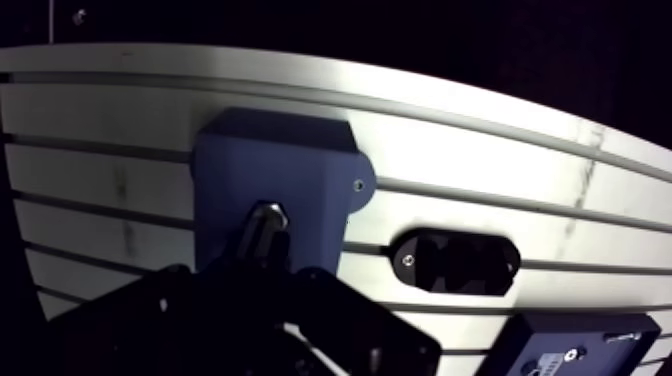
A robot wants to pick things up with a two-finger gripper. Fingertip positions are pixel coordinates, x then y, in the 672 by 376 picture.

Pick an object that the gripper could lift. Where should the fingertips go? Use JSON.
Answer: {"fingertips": [[459, 299], [473, 216]]}

